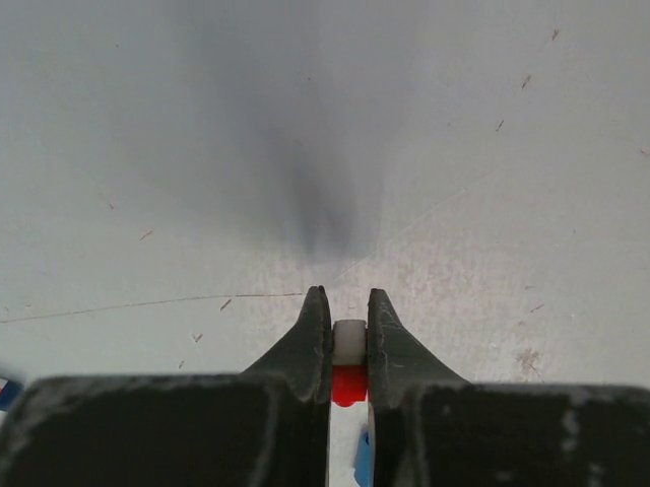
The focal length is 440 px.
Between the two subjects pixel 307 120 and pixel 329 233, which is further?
pixel 329 233

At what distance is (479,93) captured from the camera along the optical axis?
5.28 inches

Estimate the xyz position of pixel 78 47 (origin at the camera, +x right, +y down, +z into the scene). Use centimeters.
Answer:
(-6.5, -5.2, 12.1)

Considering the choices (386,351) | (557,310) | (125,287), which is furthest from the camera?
(557,310)

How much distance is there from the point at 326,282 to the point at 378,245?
24 millimetres

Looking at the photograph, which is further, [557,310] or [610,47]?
[557,310]

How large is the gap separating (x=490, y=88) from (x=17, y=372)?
0.199 metres

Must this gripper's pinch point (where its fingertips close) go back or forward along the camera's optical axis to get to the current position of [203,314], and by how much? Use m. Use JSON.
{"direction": "forward", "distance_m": 0.019}

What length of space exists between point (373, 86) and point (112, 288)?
113mm

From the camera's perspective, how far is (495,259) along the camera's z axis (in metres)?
0.166

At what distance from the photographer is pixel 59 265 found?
6.03 inches

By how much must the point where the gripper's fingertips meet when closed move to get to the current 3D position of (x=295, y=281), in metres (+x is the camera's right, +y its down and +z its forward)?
(-0.021, -0.004, 0.014)

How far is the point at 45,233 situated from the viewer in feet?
0.483

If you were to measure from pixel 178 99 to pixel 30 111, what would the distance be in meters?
0.040

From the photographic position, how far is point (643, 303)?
0.184 m

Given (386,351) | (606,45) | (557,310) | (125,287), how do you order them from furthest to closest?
1. (557,310)
2. (125,287)
3. (606,45)
4. (386,351)

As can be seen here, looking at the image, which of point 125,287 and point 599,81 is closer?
point 599,81

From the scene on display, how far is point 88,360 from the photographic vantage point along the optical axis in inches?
6.86

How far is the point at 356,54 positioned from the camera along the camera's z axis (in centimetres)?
12.6

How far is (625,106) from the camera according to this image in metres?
0.139

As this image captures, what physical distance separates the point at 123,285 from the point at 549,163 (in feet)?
0.512

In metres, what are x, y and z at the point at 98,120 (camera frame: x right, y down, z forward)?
(-0.065, -0.036, 0.131)

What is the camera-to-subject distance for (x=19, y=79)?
4.90 inches

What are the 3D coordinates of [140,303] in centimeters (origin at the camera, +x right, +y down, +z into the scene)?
(-6.6, 2.2, 16.3)

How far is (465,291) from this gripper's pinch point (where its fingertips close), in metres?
0.053

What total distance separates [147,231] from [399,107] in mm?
92

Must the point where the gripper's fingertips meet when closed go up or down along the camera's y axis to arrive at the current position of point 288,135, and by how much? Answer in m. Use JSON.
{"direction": "up", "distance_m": 0.052}
